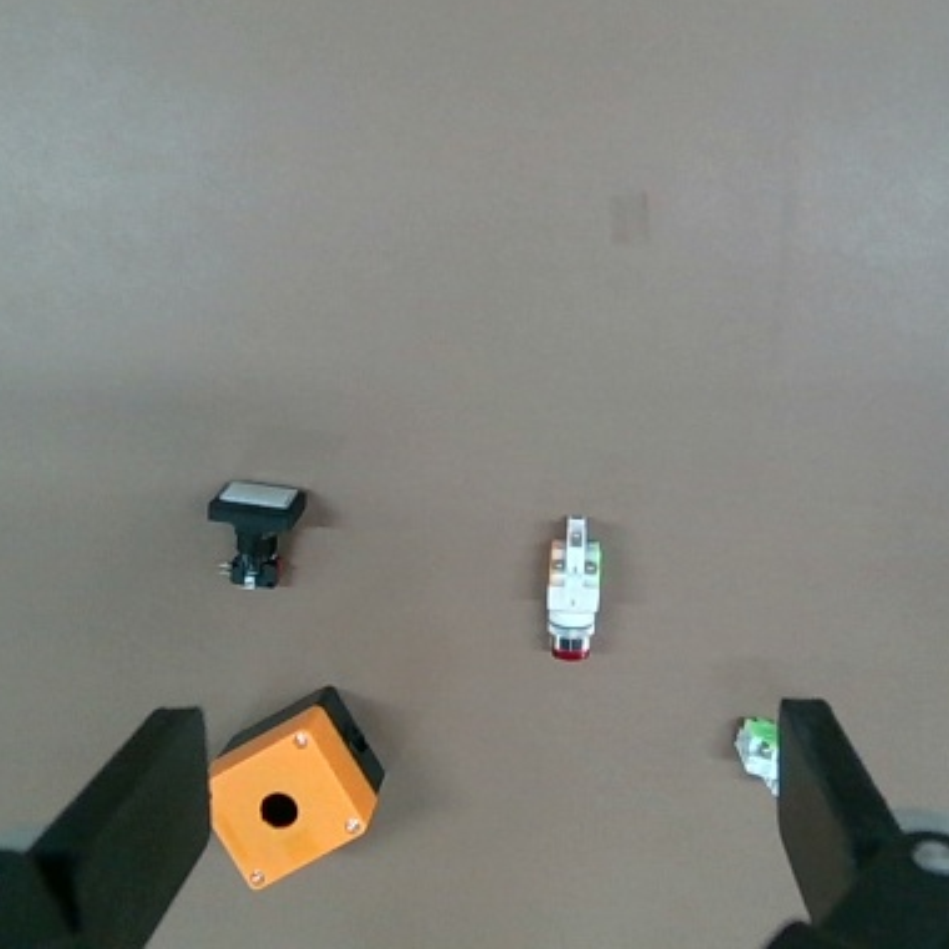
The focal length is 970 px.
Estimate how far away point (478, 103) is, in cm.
57.6
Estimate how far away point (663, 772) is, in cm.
61.4
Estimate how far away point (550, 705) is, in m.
0.610
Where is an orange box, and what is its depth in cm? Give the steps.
Location: (295, 785)
Opposite edges: (255, 728), (328, 853)
Span in the image = √((328 − 255)² + (853 − 728)²) = 145 px
Actual span ≈ 8.3 cm
Distance from the camera = focal length × actual span / span in the image = 970 × 8.3 / 145 = 55.5 cm
